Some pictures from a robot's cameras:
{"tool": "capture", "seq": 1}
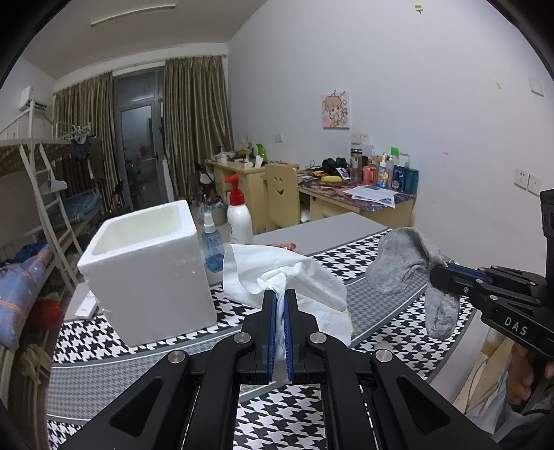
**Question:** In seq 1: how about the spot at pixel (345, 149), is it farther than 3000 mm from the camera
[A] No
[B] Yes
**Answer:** A

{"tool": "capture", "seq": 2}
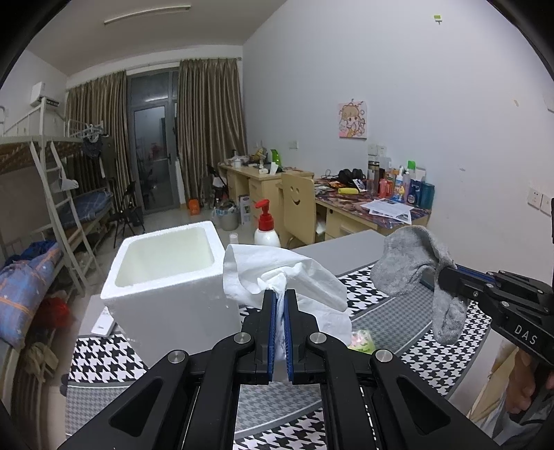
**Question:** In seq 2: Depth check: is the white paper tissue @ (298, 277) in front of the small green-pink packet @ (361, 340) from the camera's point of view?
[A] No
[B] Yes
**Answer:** B

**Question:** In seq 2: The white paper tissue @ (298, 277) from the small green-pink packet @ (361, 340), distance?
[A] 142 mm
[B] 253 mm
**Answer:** B

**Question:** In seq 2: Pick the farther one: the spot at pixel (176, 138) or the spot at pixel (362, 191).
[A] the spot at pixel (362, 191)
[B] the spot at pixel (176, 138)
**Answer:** B

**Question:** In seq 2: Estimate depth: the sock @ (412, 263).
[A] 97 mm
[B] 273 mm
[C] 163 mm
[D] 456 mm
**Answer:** C

